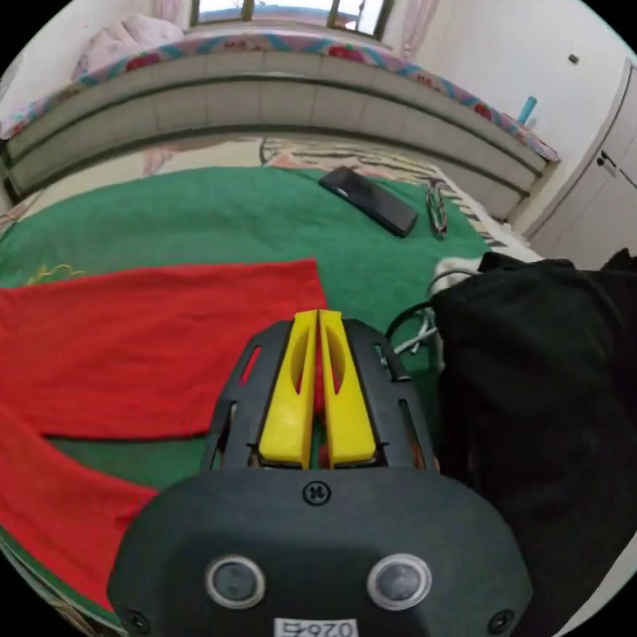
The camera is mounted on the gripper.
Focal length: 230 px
Question: What's the distance from my viewpoint to pixel (203, 300)? Tell me briefly.
Answer: The distance from the camera to pixel (203, 300) is 0.250 m.

Question: What's the distance from my viewpoint to the phone at pixel (366, 201)? Tell me briefly.
Answer: The distance from the camera to the phone at pixel (366, 201) is 0.393 m.

Question: What's the distance from my viewpoint to pixel (435, 364)? Tell me briefly.
Answer: The distance from the camera to pixel (435, 364) is 0.265 m.

Question: What's the distance from my viewpoint to pixel (329, 126)? Tell me briefly.
Answer: The distance from the camera to pixel (329, 126) is 0.898 m.

Question: What's the distance from my viewpoint to pixel (134, 289)? Tell me briefly.
Answer: The distance from the camera to pixel (134, 289) is 0.230 m.

